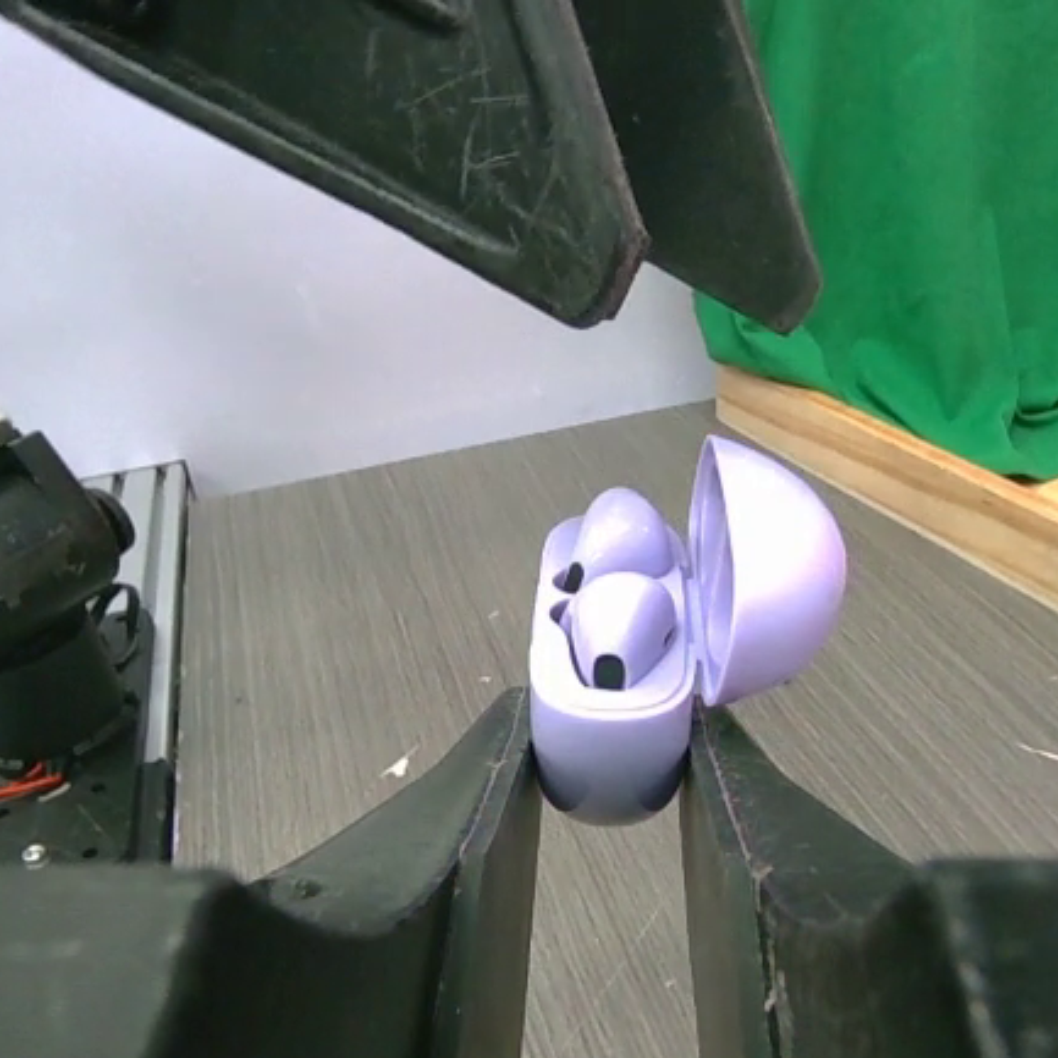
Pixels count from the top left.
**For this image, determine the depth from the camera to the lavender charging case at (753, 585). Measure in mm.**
107 mm

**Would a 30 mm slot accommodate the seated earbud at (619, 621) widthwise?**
Yes

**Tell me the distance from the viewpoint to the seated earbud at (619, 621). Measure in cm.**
11.6 cm

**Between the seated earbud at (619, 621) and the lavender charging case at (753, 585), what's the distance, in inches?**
0.7 in

